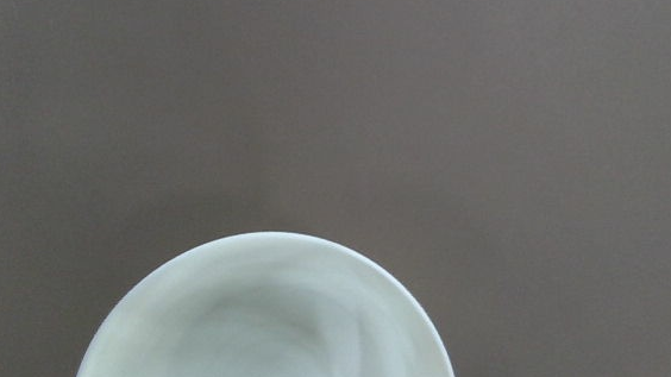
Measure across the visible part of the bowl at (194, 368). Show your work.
Real size ≈ 11.0 cm
Opposite edges: (83, 359), (449, 359)
Apparent size = 449 - 83 = 366 px
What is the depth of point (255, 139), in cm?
22.6
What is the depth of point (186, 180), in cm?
22.2
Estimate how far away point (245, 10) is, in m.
0.234
